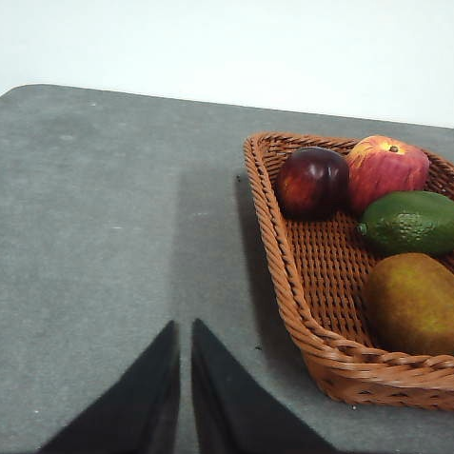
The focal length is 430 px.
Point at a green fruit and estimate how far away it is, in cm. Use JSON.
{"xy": [412, 222], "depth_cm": 32.2}
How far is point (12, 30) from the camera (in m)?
0.642
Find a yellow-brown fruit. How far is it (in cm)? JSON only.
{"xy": [422, 303], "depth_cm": 24.3}
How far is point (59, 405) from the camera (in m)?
0.223
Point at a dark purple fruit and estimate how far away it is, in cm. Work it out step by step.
Position in the image: (312, 182)
Edge pixels: (276, 183), (347, 183)
Size in pixels = 347 - 276 = 71 px
True size ≈ 6.0 cm
Distance = focal length · true size / size in pixels = 430 · 6.0 / 71 = 36.3 cm
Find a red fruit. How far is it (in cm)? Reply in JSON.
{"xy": [387, 170], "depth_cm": 35.9}
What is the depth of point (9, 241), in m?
0.336
